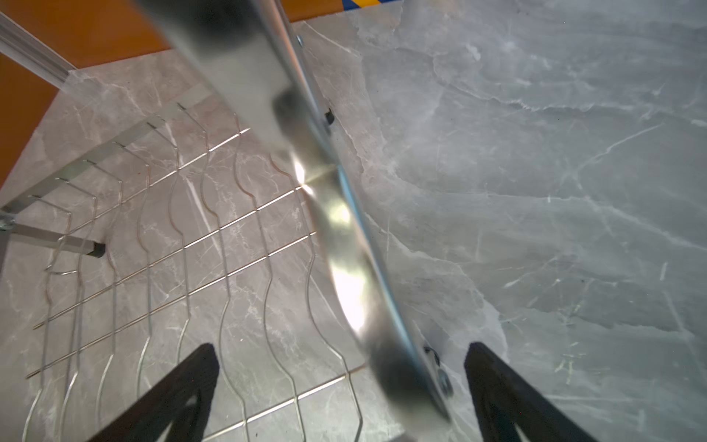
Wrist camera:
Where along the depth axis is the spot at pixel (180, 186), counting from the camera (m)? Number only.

0.299

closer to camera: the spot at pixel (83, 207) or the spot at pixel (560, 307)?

spot at pixel (560, 307)

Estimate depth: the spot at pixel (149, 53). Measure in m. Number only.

0.456

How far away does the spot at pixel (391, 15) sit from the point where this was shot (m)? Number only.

0.300

